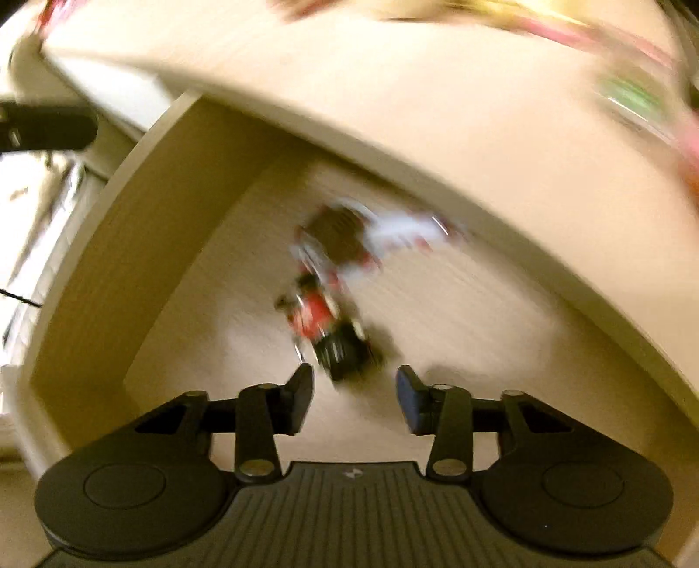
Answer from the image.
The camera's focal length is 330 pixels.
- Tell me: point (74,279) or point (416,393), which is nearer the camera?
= point (416,393)
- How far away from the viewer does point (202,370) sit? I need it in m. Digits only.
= 0.198
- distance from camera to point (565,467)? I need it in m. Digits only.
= 0.048
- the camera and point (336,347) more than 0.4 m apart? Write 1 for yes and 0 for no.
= 0
